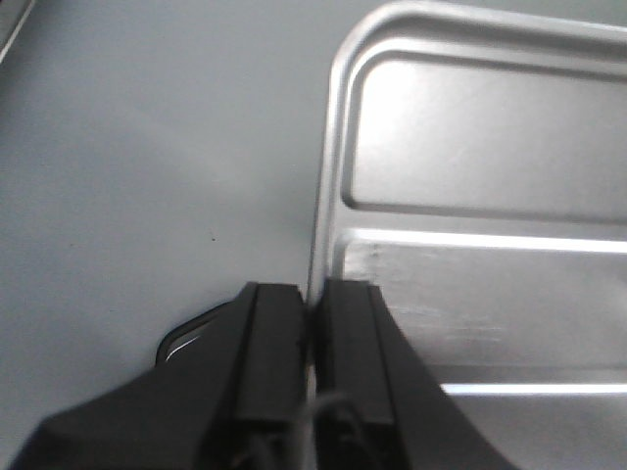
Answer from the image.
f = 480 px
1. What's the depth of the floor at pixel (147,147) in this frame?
That's 98.5 cm.
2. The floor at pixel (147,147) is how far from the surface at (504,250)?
It comes to 93.4 cm.
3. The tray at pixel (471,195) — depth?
14.0 cm or so.
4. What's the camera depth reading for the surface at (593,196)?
It's roughly 13.9 cm from the lens.
